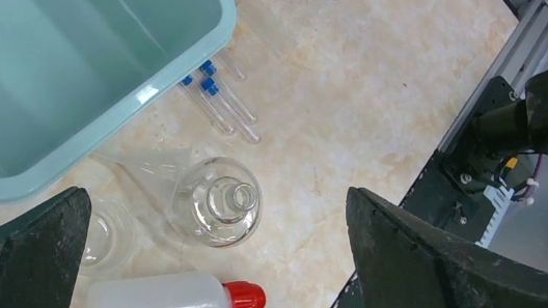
**Question:** In the direction the gripper is pointing, how far off is the teal bin at (17, 10)?
**Answer:** 0.266 meters.

**Question:** how much to nudge the hand left or right for the teal bin at (17, 10)
**Answer:** 0.179 meters to the left.

